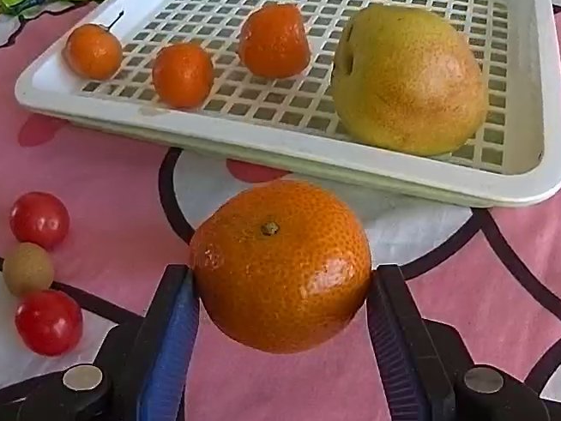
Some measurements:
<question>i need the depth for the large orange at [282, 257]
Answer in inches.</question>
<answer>4.2 in</answer>
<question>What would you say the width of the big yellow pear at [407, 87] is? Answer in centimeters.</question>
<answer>7.3 cm</answer>
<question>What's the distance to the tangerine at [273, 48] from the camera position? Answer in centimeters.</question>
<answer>29.7 cm</answer>
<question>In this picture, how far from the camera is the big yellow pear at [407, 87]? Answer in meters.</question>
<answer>0.214 m</answer>
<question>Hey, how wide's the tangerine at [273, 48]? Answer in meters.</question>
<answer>0.039 m</answer>
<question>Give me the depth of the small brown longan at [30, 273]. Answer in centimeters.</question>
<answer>21.7 cm</answer>
